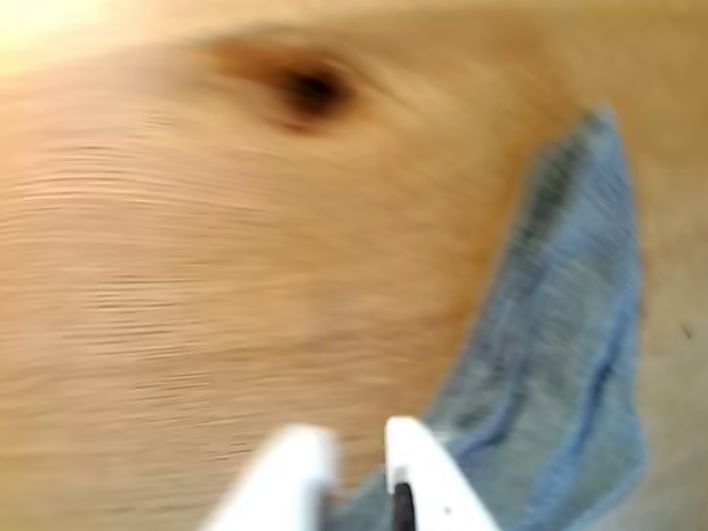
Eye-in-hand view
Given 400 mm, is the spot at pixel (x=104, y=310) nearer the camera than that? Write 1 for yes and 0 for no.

1

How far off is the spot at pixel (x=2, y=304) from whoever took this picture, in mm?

186 mm

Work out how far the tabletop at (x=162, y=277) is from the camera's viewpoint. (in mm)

201 mm

